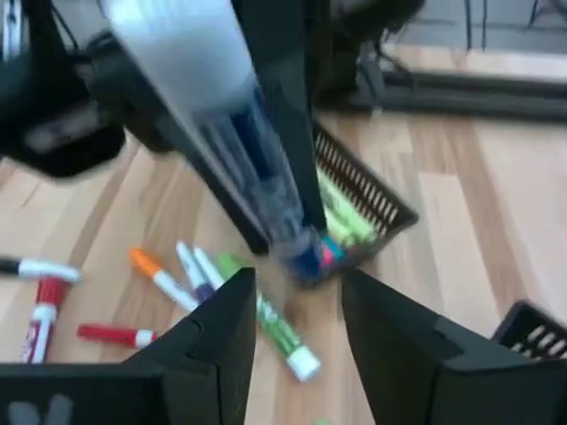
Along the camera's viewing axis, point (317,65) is 154 mm out.
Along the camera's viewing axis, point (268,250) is 130 mm out.
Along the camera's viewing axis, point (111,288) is 310 mm out.
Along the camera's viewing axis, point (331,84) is 472 mm out.
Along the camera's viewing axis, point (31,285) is 307 mm out.
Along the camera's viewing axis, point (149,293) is 309 mm out.
